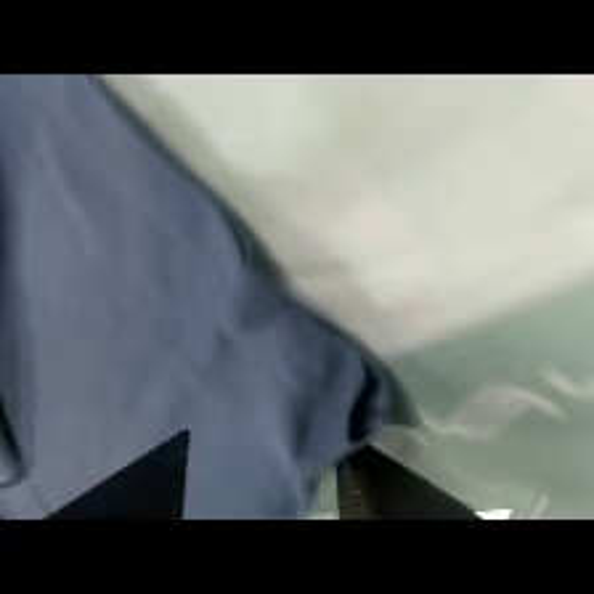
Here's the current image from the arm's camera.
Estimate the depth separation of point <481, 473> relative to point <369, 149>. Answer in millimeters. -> That's about 23 millimetres.
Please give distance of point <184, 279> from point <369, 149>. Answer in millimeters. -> Around 83 millimetres, point to point.
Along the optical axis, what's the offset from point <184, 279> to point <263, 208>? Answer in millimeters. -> Just about -36 millimetres.
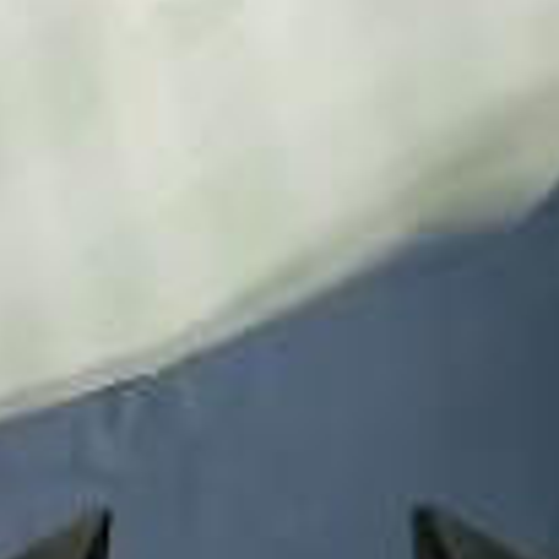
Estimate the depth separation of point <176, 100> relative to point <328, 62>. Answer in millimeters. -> That's about 55 millimetres.
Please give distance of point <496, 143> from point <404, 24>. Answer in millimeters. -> Around 42 millimetres, point to point.
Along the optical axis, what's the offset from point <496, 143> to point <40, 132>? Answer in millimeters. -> Just about 165 millimetres.
